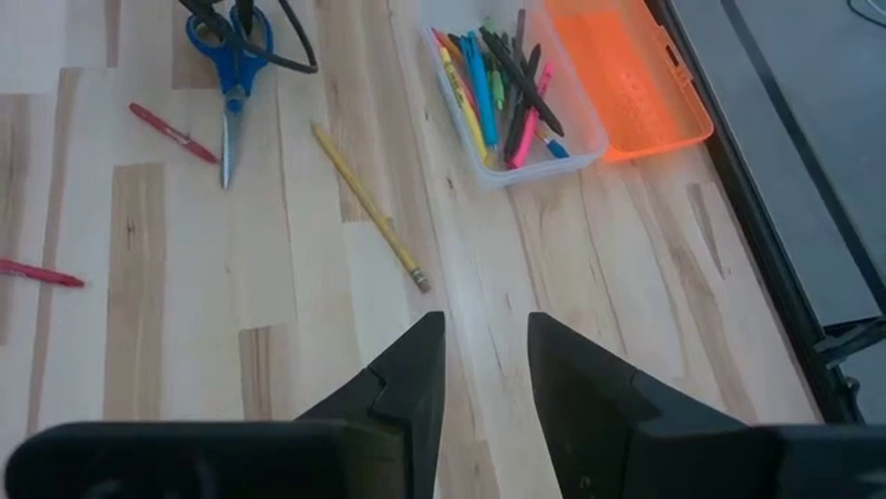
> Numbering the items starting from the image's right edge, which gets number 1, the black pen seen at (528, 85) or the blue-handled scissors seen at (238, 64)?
the black pen
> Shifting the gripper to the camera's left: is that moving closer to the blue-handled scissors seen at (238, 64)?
yes
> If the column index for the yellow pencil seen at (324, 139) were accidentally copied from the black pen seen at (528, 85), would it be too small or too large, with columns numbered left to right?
too large
